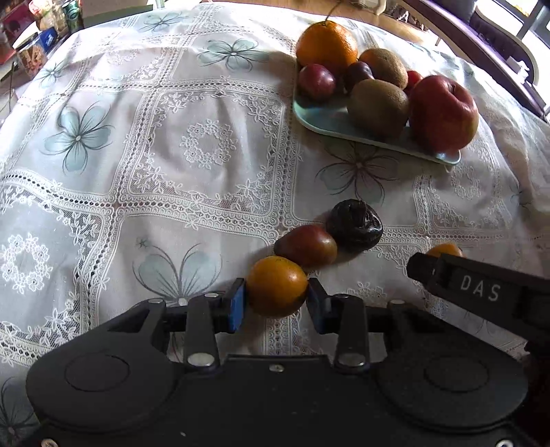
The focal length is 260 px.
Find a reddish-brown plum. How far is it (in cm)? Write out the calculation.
Position in the image: (308, 246)
Edges: (296, 227), (314, 270)
Span in pixels = sqrt((314 - 296)**2 + (270 - 227)**2) = 47 px
Real span ~ 3.1 cm
Distance = focal length * real span / span in pixels = 260 * 3.1 / 47 = 17.1 cm
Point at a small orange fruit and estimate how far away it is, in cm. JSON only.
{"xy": [276, 285], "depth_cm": 13.3}
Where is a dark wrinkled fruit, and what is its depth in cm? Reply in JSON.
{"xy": [356, 224], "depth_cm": 18.0}
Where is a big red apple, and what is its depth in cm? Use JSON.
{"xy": [443, 113], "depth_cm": 17.5}
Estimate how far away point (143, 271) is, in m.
0.15
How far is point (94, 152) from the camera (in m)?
0.18
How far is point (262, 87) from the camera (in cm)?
21.7
